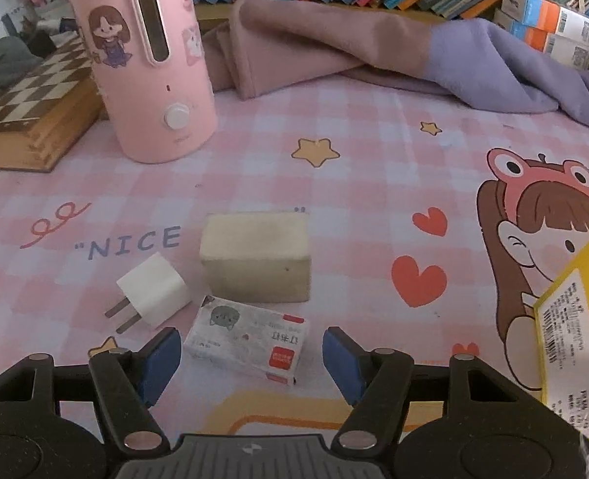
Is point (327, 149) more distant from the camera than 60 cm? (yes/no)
no
